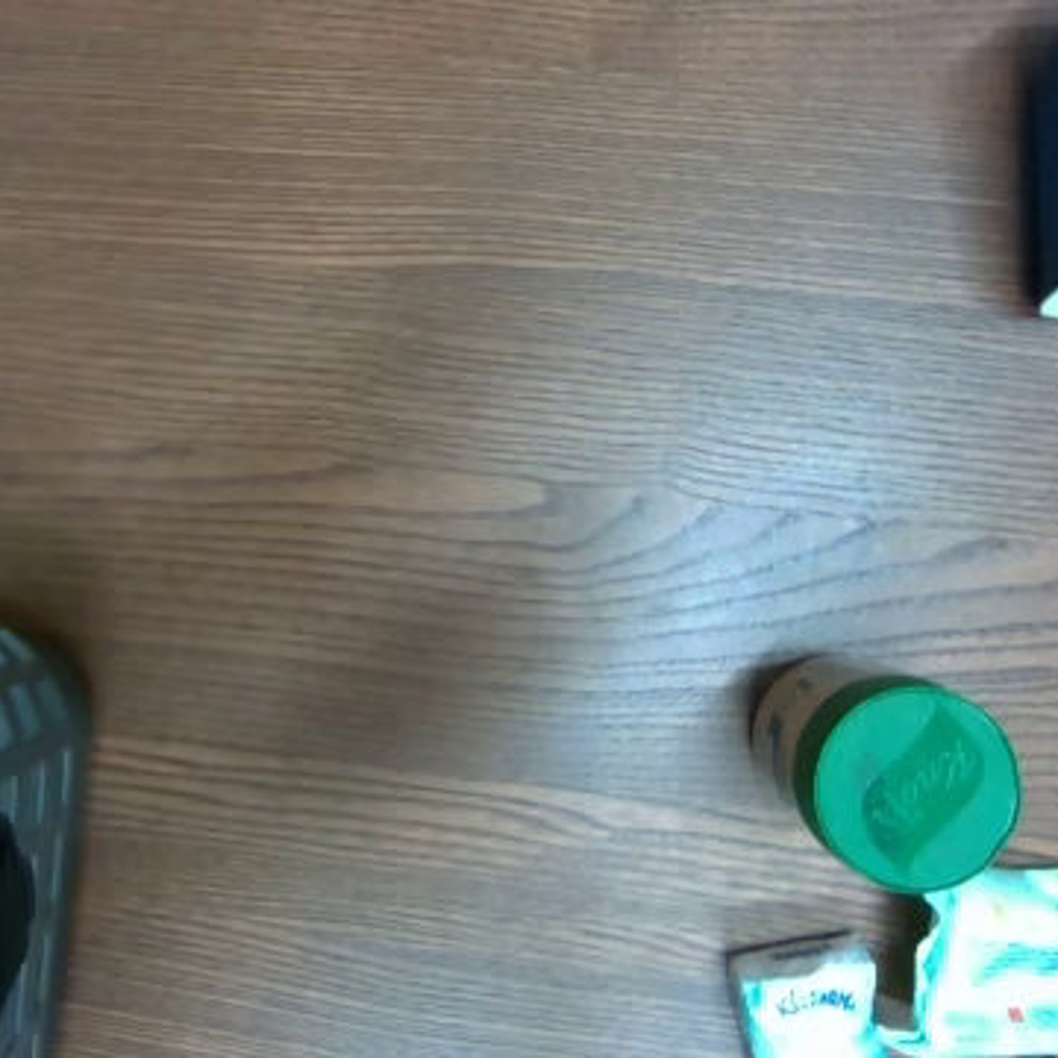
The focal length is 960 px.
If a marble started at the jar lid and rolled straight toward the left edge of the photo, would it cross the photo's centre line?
Yes.
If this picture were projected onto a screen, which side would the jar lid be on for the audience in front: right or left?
Right.
